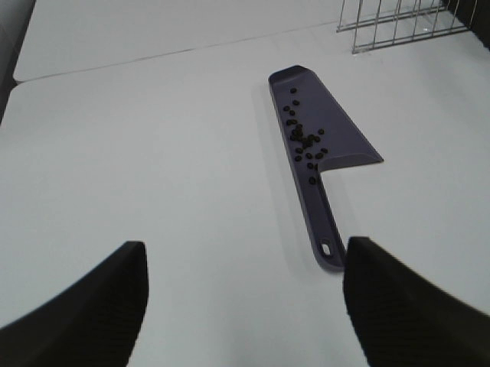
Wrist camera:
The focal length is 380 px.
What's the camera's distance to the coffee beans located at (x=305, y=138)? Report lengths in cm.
Around 51.4 cm.
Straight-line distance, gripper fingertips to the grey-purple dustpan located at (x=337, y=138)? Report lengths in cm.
Around 41.6 cm.
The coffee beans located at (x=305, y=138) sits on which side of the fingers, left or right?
Right.
